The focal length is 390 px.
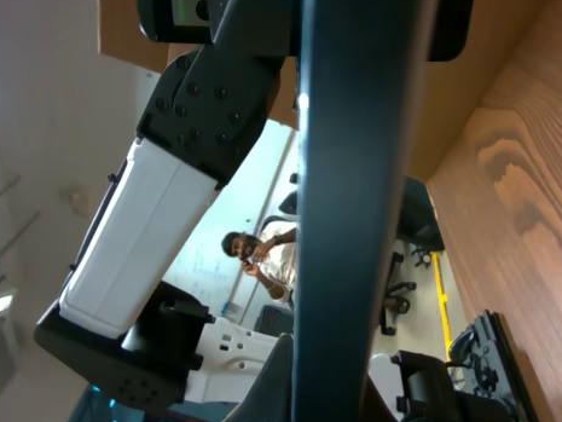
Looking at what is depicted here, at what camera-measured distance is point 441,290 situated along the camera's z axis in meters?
2.102

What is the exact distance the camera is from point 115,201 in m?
0.250

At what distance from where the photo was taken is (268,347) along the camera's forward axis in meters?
0.367

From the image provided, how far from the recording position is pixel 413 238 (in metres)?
1.556

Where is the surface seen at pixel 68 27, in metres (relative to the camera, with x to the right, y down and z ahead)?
(-1.243, -1.082, 2.400)

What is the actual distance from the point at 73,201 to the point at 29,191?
0.983 feet

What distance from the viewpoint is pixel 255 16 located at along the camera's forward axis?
0.289 feet

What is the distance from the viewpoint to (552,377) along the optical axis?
1.264 ft

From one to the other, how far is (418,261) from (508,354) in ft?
7.140

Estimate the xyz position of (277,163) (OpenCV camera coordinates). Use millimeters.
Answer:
(-19, -337, 2818)

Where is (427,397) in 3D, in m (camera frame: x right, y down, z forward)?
(0.139, 0.176, 0.359)

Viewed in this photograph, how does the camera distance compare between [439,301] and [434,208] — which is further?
[439,301]

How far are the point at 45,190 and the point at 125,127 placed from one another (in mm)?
873

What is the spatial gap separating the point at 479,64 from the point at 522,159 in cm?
23.7

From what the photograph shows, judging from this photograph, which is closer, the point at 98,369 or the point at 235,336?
the point at 98,369

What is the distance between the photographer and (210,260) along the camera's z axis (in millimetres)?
3507

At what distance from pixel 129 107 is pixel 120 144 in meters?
0.303

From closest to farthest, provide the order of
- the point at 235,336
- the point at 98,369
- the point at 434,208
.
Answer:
the point at 98,369
the point at 235,336
the point at 434,208

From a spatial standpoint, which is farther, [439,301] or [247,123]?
[439,301]

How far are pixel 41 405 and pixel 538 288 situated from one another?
428.5 cm

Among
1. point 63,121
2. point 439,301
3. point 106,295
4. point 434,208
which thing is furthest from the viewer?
point 63,121

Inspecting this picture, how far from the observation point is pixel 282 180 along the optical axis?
2901mm

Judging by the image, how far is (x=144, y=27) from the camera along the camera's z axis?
123mm
